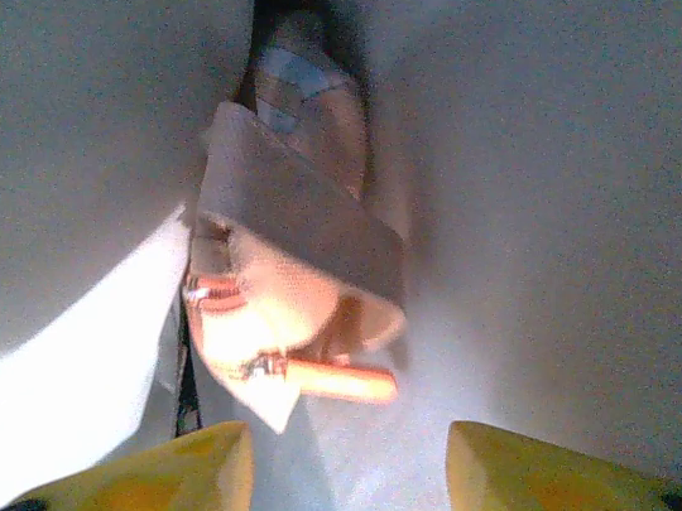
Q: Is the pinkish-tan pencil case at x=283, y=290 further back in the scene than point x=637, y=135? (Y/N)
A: Y
